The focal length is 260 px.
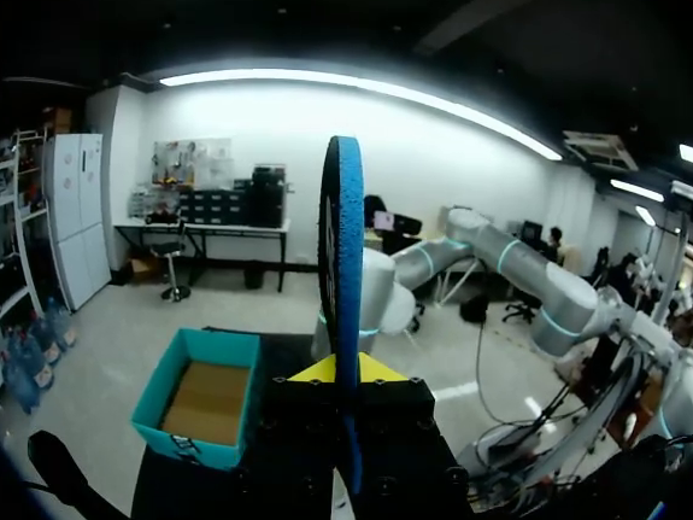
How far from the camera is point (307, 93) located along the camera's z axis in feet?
8.720

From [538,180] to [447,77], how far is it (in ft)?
8.645

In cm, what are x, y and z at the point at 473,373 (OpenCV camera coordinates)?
(109.8, 99.0, 186.5)

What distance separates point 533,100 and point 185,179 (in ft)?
16.675

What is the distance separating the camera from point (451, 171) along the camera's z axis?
10.662ft

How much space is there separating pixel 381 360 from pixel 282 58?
3.242 metres

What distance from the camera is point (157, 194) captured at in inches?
102.28

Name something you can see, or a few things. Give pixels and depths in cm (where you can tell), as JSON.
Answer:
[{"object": "blue insole", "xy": [346, 276]}, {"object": "open teal shoebox", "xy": [199, 410], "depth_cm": 56.2}]

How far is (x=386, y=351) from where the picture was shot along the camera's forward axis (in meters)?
2.101

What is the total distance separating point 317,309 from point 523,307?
8.928 ft

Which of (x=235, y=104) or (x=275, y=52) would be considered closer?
(x=275, y=52)

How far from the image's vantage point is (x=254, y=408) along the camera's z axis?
0.580 metres

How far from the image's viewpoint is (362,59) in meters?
2.229

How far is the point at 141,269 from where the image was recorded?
2.403 metres

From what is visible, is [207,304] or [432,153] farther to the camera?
[432,153]

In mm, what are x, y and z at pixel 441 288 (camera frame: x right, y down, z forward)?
(1239, 378, 3144)

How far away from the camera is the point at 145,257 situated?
2.503 meters

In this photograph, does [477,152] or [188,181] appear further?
[477,152]
